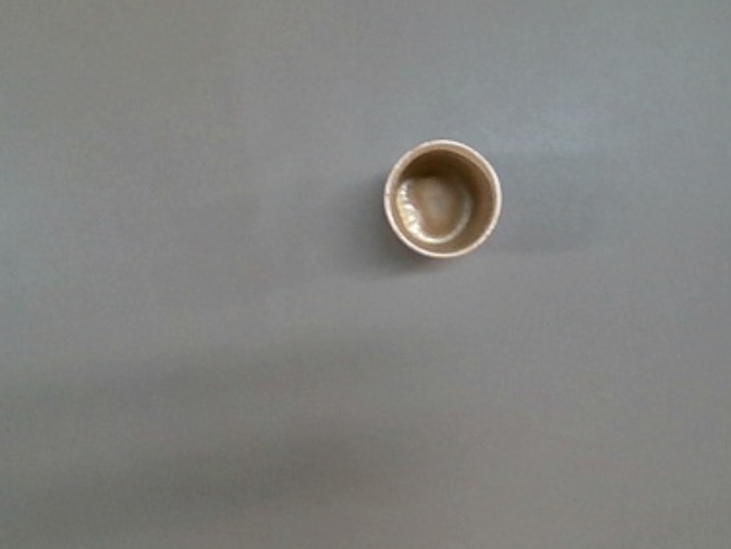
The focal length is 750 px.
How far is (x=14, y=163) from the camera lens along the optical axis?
2.197 ft

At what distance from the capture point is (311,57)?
64.9 cm

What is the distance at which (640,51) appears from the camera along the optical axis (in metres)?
0.633

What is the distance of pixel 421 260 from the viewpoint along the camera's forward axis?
656 mm

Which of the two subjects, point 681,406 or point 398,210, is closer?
point 398,210

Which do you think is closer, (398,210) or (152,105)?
(398,210)

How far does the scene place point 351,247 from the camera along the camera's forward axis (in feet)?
2.160

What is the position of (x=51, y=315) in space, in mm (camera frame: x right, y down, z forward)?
(-280, 37, 678)

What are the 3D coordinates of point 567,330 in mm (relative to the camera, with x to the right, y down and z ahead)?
(178, 50, 653)

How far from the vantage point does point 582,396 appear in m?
0.656

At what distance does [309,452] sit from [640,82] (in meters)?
0.432

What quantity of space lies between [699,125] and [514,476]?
345mm

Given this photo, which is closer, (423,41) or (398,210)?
(398,210)

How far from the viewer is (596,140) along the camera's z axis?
2.100 feet

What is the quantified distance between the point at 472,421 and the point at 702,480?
8.56 inches

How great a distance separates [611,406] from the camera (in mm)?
655

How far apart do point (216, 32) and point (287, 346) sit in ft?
0.898

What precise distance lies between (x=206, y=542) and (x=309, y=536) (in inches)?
3.78

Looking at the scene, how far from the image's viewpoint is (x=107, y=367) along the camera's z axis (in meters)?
0.679

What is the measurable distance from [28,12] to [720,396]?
68.6 cm

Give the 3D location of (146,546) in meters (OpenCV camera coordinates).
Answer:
(-0.204, 0.253, 0.689)
